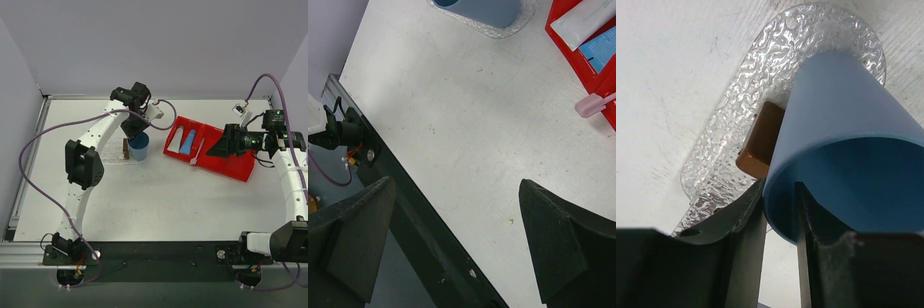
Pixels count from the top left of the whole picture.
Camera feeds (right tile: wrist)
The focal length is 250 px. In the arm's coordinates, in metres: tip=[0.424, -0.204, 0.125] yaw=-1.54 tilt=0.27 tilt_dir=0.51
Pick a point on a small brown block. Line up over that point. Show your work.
Small brown block: at (759, 144)
Going straight down, the gripper lands at: (780, 185)
Offset right in the picture ~ -0.022 m
Offset up in the picture ~ 0.001 m
Picture right, in the arm's axes = (cos(yaw), sin(yaw)) = (cos(-1.54), sin(-1.54)) = (0.031, -1.000)
Picture up, in the arm's axes = (-sin(yaw), cos(yaw)) = (1.000, 0.031)
Move = offset right * picture right + offset up * picture up = -0.022 * (0.031, -1.000) + 0.001 * (1.000, 0.031) = (0.000, 0.022) m
Target = tip + move = (0.424, -0.204) + (0.000, 0.022) = (0.424, -0.182) m
Length of the move = sqrt(0.000**2 + 0.022**2) = 0.022 m
Lined up to begin with (within 0.02 m)? 0.022 >= 0.02, so no
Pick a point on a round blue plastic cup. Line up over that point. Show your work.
Round blue plastic cup: at (861, 147)
Going straight down, the gripper lands at: (780, 185)
Offset right in the picture ~ 0.051 m
Offset up in the picture ~ -0.003 m
Picture right, in the arm's axes = (cos(yaw), sin(yaw)) = (cos(-1.54), sin(-1.54)) = (0.031, -1.000)
Picture up, in the arm's axes = (-sin(yaw), cos(yaw)) = (1.000, 0.031)
Move = offset right * picture right + offset up * picture up = 0.051 * (0.031, -1.000) + (-0.003) * (1.000, 0.031) = (-0.001, -0.051) m
Target = tip + move = (0.424, -0.204) + (-0.001, -0.051) = (0.423, -0.255) m
Length of the move = sqrt((-0.001)**2 + (-0.051)**2) = 0.051 m
Lined up to begin with (within 0.02 m)? 0.051 >= 0.02, so no
